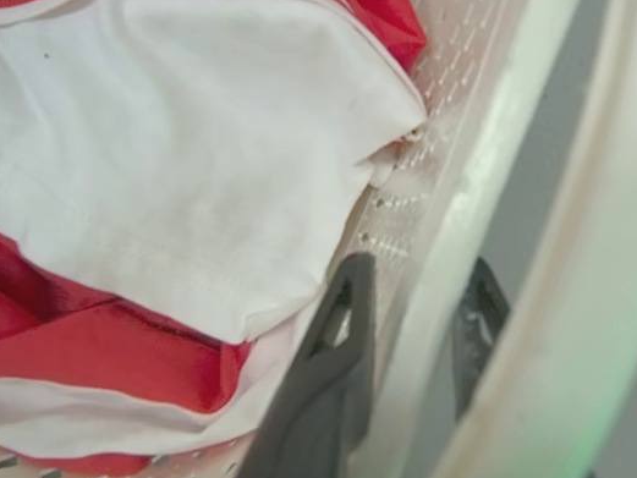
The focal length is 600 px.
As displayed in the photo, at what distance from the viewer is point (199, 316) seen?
0.22 metres

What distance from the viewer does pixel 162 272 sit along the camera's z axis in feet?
0.71

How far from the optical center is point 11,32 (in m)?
0.21

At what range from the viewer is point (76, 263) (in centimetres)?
21.1

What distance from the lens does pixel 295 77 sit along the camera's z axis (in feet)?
0.69

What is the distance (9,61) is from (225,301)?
10.6cm

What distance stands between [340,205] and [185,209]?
5.4cm

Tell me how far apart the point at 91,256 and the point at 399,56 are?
0.431 ft

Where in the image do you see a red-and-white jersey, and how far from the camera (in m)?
(113, 157), 0.212 m

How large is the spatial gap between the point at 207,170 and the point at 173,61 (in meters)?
0.04

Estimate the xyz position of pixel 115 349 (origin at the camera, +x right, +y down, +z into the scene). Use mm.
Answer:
(-70, 38, 220)

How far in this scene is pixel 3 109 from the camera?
0.21m

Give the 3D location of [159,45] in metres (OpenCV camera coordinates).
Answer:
(-0.053, -0.065, 0.210)

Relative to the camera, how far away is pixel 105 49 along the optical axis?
0.690 ft

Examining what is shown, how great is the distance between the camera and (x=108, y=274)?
21.3cm
